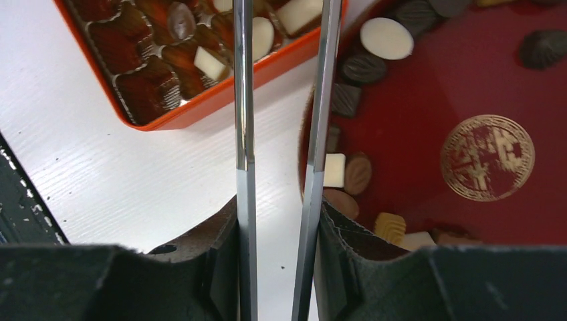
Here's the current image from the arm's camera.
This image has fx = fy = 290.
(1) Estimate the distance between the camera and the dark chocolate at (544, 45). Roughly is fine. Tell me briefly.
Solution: Looks like 21 centimeters.
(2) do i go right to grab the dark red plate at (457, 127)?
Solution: Yes
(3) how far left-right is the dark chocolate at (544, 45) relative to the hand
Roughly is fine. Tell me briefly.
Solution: 19 centimeters to the right, more or less.
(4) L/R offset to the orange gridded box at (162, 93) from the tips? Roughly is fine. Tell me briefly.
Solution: Best guess: 11 centimeters to the left.
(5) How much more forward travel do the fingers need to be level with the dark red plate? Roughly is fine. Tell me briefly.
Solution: About 9 centimeters.
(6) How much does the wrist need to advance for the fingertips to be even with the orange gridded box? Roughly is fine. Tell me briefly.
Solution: Something like 13 centimeters.
